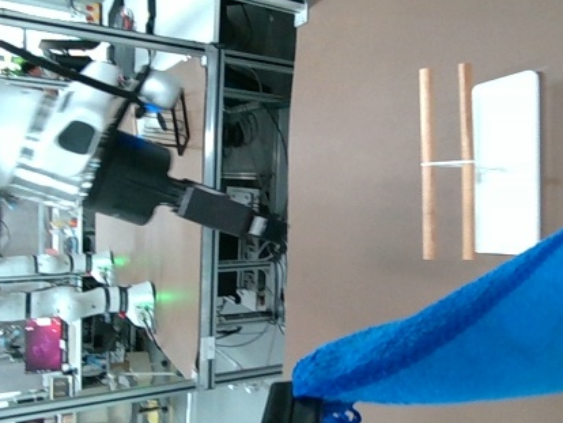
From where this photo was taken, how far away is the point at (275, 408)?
About 14.2 cm.

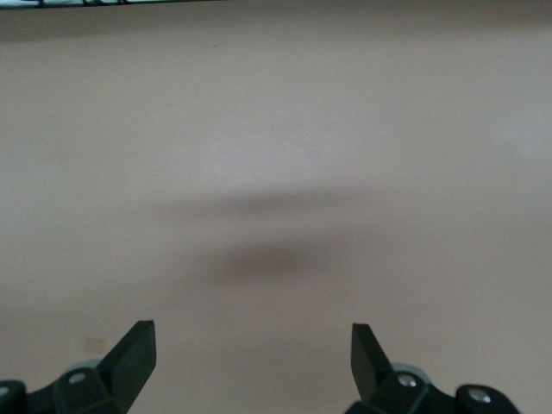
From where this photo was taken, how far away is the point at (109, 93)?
About 44.4 cm.

